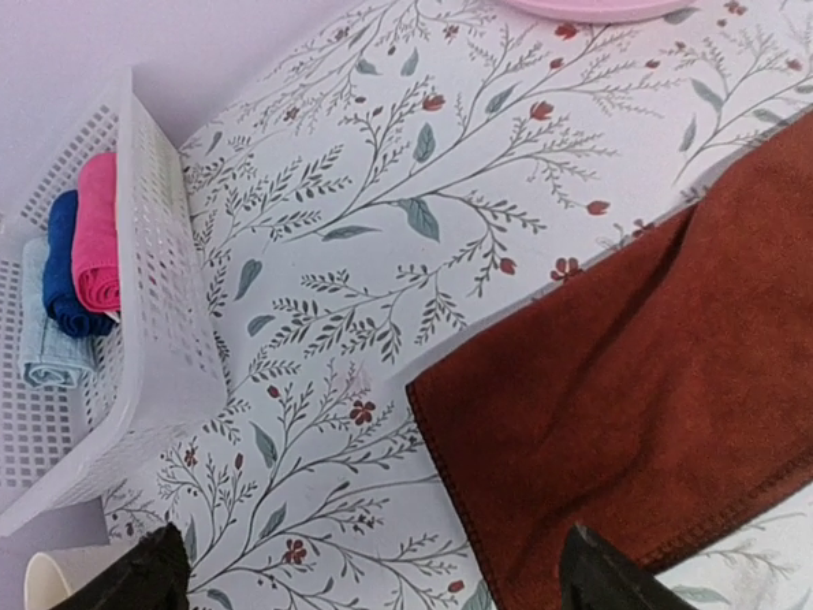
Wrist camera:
**Question:** Which side of the frame should the white basket seen at [52, 447] be slid toward to align with the gripper?
(A) right
(B) left
**Answer:** (A)

**Question:** where is the towel seen at [636, 406] relative to the white basket seen at [52, 447] in camera left/right, up/down, forward/back terms?
(A) 39.1 cm to the left, then 7.5 cm down, then 16.1 cm back
(B) 39.1 cm to the left, then 7.5 cm up, then 16.1 cm back
(C) 39.1 cm to the right, then 7.5 cm up, then 16.1 cm back
(D) 39.1 cm to the right, then 7.5 cm down, then 16.1 cm back
**Answer:** (C)

